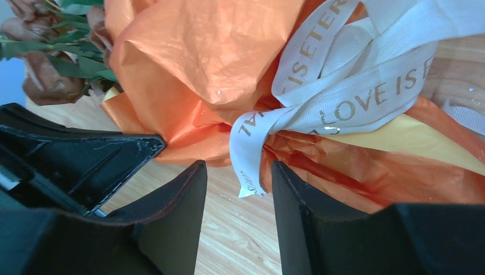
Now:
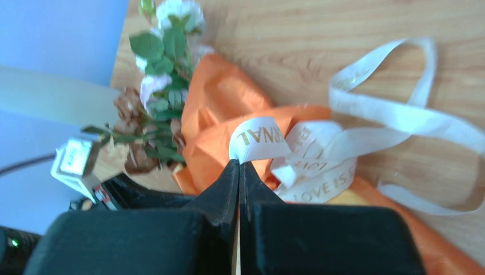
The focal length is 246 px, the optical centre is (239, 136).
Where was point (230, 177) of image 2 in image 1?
on the gripper
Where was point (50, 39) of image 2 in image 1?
out of view
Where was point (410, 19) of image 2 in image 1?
out of view
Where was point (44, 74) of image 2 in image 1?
out of view
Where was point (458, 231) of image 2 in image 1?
out of view
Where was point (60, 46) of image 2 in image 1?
out of view
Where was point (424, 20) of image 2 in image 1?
out of view
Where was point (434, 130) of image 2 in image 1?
out of view
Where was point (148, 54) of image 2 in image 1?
out of view
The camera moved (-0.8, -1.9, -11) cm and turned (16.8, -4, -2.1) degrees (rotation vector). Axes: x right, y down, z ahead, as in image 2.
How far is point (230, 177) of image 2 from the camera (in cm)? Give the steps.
In image 1: it moves with the camera, so can't triangulate
Estimated depth: about 11.1 cm
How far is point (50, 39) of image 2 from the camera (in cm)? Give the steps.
In image 1: out of view, so can't triangulate
Estimated depth: about 54.2 cm
